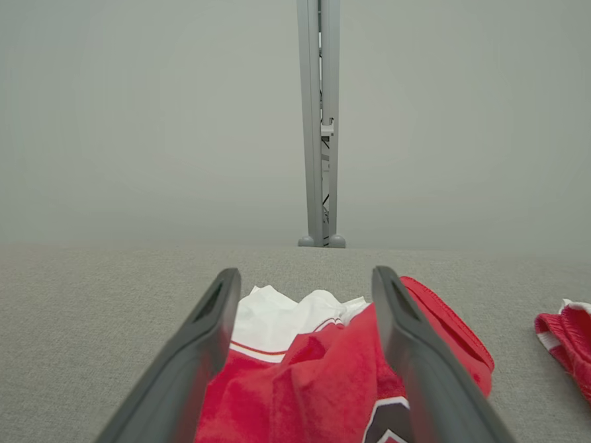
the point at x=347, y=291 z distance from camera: 35.6 centimeters
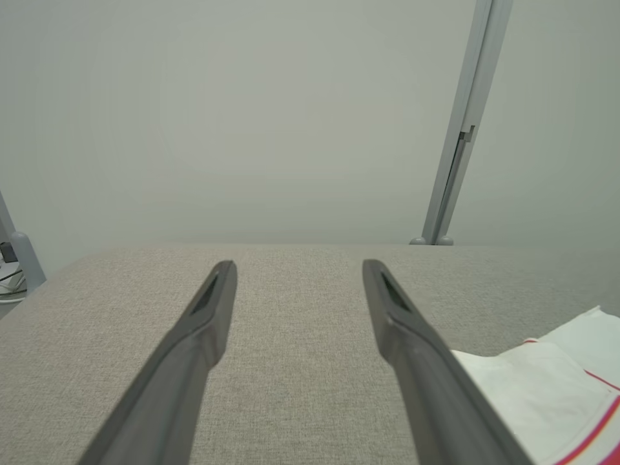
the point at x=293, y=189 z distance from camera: 71.2 centimeters
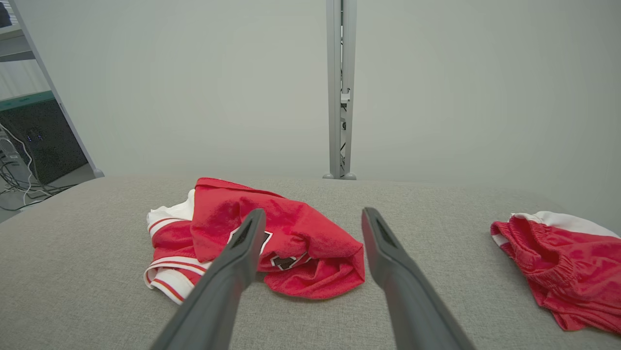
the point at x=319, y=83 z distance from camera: 66.6 centimeters
